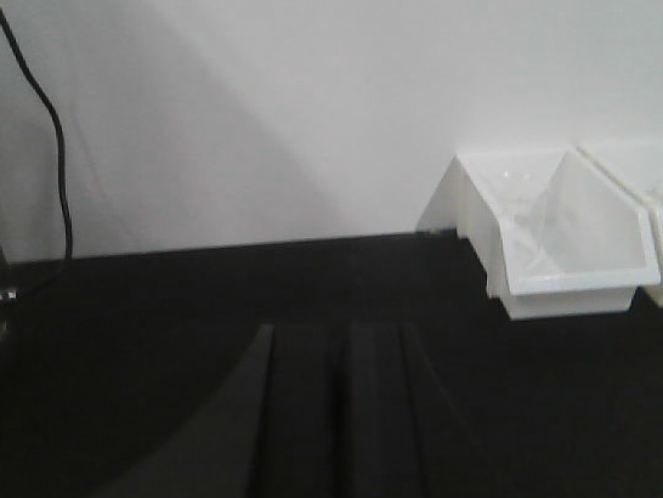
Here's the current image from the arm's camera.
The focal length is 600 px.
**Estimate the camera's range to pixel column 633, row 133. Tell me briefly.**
The depth of pixel column 633, row 133 is 78.0 centimetres.

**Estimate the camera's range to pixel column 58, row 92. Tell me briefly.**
The depth of pixel column 58, row 92 is 70.2 centimetres.

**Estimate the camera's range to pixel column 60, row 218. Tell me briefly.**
The depth of pixel column 60, row 218 is 78.5 centimetres.

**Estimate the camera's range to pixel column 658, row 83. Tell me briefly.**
The depth of pixel column 658, row 83 is 74.7 centimetres.

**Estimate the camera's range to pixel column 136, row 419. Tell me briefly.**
The depth of pixel column 136, row 419 is 56.8 centimetres.

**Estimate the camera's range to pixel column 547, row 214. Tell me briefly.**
The depth of pixel column 547, row 214 is 78.1 centimetres.

